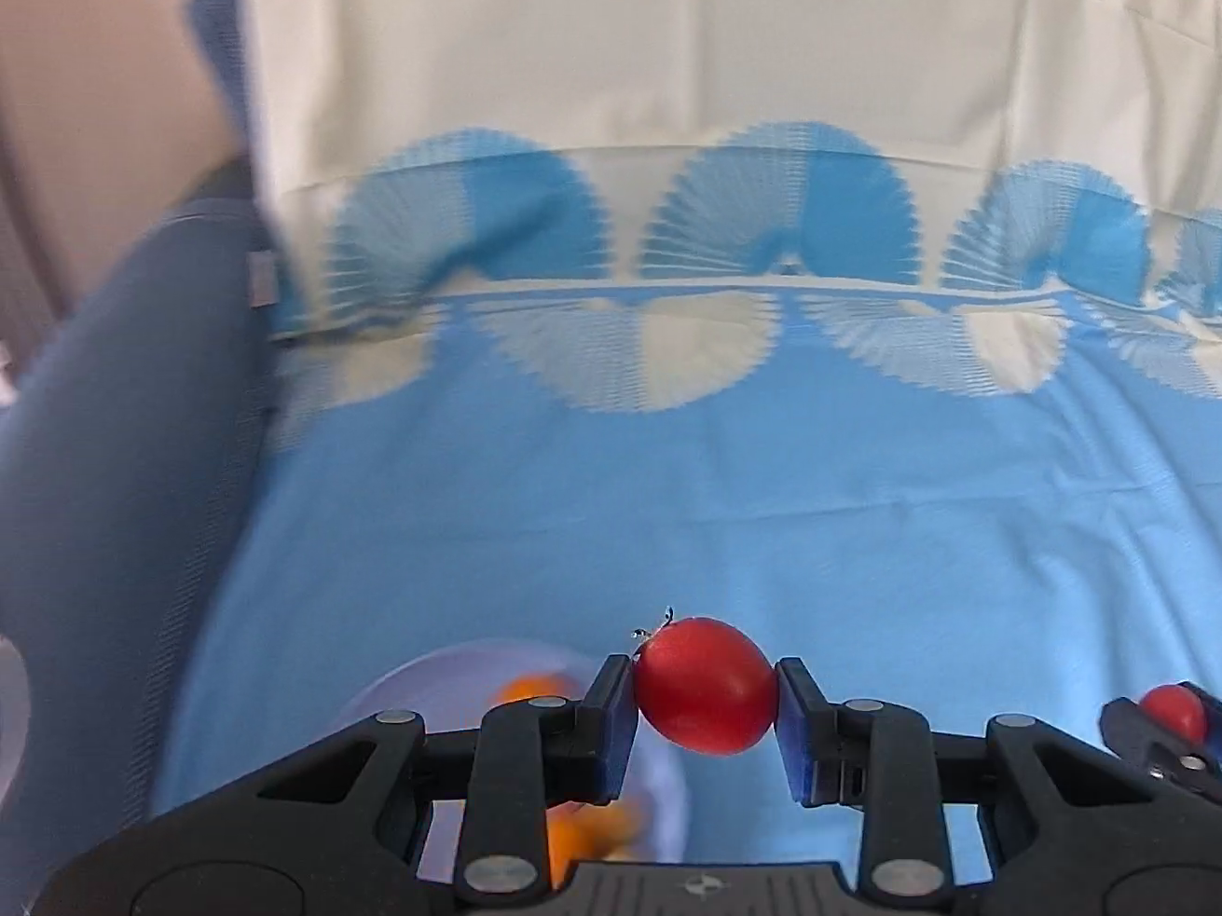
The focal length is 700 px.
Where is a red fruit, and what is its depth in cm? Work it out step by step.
Pixel: (705, 688)
Edge pixels: (666, 736), (744, 636)
Size in the image = √((744 − 666)² + (736 − 636)²) = 127 px
Real size ≈ 2.7 cm
Depth = focal length × real size / size in the image = 700 × 2.7 / 127 = 14.9 cm
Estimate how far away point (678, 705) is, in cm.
13.6
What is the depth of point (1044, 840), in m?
0.062
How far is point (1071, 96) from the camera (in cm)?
53.0
